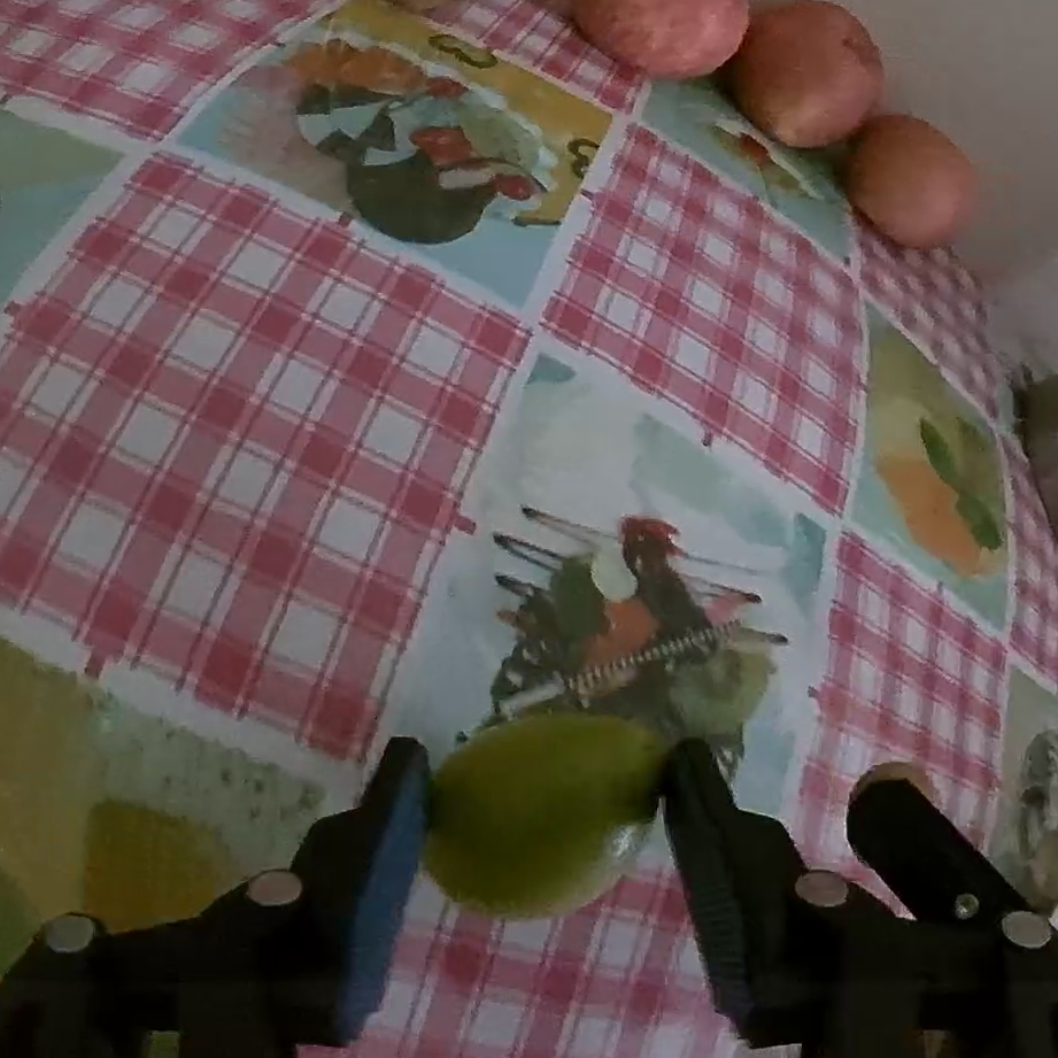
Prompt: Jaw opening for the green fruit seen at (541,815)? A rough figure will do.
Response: around 4 cm

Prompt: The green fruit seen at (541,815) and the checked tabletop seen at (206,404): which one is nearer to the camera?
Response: the green fruit

